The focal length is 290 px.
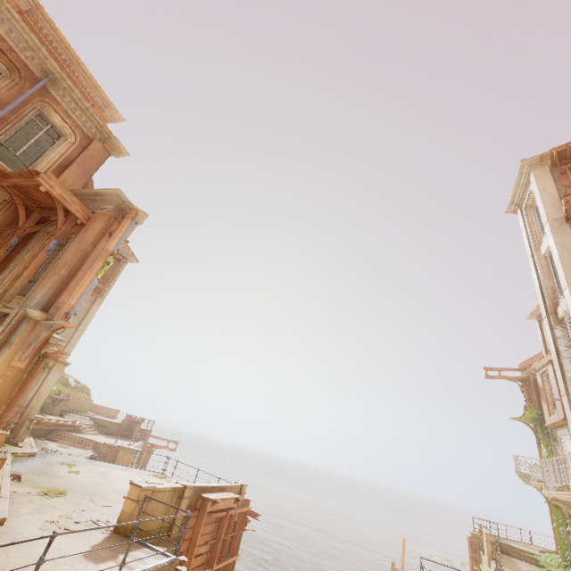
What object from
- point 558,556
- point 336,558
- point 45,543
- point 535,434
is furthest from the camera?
point 336,558

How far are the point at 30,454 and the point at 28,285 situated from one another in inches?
403

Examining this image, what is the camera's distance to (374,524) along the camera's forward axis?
7950cm

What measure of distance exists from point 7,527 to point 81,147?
12.7m

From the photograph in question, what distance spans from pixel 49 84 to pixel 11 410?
12469mm

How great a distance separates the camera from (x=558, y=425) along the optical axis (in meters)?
19.7

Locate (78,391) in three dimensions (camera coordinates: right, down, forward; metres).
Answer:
(-23.17, 11.86, 32.03)

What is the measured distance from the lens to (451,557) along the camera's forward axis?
2479 inches

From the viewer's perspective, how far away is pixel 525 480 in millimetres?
21375

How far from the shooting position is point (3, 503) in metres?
7.54

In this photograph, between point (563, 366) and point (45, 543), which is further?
point (563, 366)

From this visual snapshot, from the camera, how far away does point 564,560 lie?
59.1ft

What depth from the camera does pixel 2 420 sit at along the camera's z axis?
10789 mm

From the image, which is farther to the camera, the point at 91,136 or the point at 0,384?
the point at 91,136

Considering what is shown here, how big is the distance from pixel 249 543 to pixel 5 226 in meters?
44.6

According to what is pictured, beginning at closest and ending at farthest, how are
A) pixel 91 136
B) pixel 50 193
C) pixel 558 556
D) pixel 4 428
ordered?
pixel 50 193, pixel 91 136, pixel 4 428, pixel 558 556

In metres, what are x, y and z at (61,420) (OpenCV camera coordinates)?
(-17.19, 10.36, 21.88)

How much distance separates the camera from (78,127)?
1177 centimetres

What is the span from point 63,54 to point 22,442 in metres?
20.3

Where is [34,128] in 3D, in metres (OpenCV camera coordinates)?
(-9.41, -5.90, 10.70)

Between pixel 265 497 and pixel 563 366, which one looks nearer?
pixel 563 366

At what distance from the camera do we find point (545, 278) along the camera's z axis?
15.0m

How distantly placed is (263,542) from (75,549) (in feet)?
140
